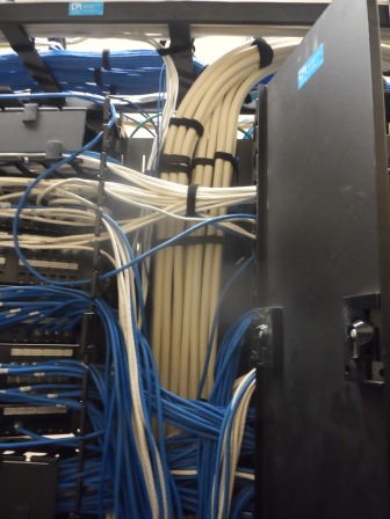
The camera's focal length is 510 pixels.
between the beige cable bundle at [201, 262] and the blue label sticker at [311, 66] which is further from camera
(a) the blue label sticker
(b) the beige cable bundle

(b) the beige cable bundle

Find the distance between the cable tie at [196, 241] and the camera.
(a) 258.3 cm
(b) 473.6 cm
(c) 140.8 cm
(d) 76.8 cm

(d) 76.8 cm

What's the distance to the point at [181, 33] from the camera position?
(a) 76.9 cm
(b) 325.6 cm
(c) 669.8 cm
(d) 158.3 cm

(a) 76.9 cm

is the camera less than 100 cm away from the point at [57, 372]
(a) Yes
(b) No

(a) Yes

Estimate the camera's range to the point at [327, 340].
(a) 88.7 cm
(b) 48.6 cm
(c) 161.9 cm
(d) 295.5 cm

(b) 48.6 cm

